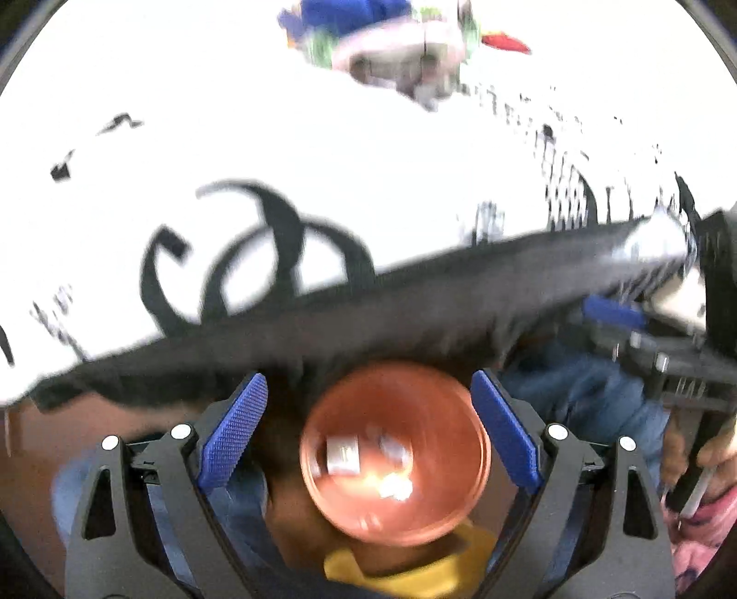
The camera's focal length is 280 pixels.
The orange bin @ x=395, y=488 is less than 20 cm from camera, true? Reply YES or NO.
NO
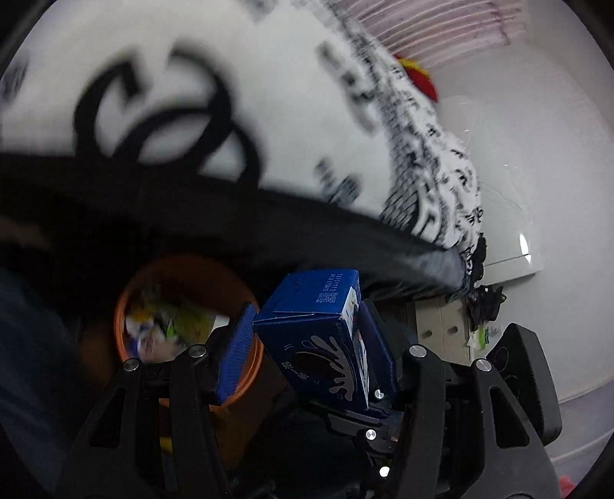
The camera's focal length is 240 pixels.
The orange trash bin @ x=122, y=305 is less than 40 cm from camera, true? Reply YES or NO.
YES
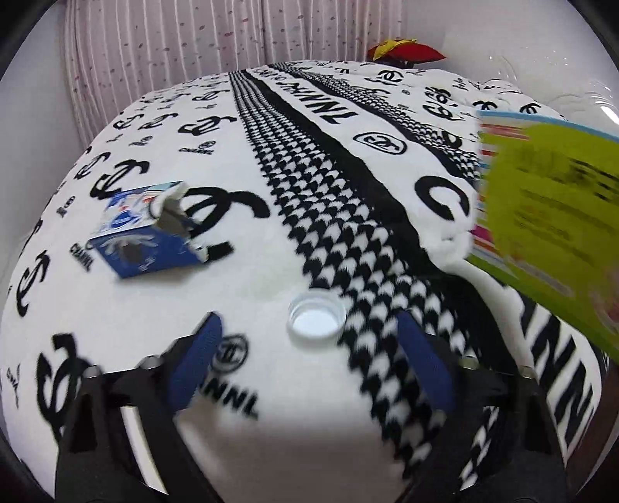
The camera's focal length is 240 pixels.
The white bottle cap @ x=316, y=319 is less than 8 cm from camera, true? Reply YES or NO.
NO
